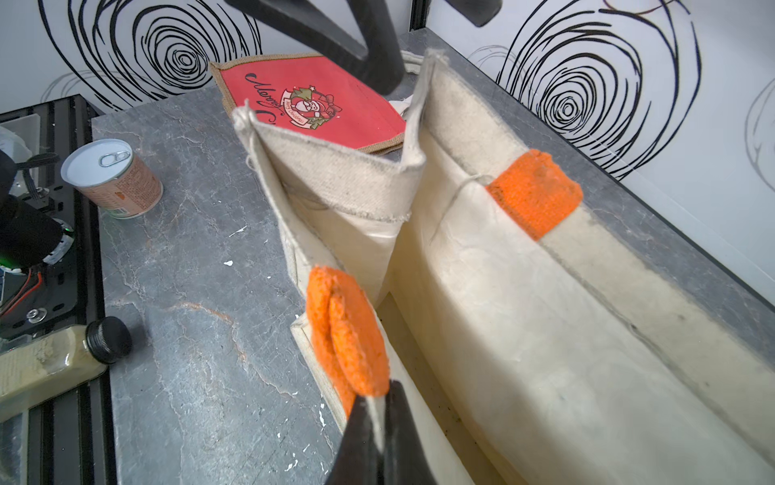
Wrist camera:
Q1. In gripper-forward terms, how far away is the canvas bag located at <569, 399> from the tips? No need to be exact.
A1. 31 millimetres.

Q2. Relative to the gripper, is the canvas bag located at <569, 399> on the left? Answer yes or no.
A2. No.

